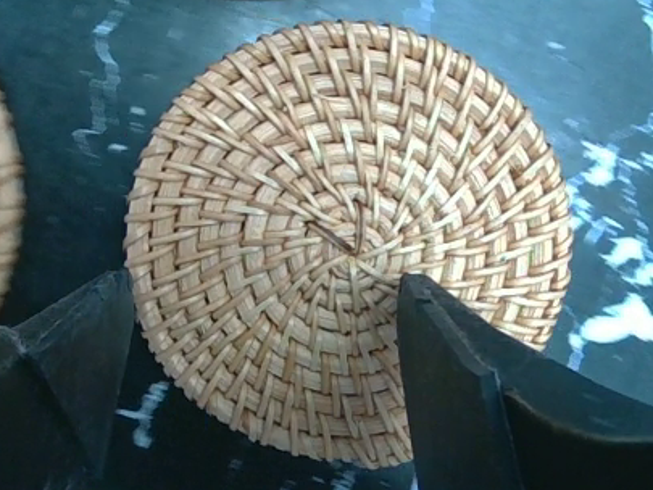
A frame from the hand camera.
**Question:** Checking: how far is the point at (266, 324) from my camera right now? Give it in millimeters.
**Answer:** 150

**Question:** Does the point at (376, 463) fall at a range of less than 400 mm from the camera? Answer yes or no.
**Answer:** yes

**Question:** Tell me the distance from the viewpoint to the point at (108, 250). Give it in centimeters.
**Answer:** 15.4

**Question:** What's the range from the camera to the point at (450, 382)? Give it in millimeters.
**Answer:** 104

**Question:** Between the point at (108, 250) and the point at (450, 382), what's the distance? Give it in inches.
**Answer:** 3.4

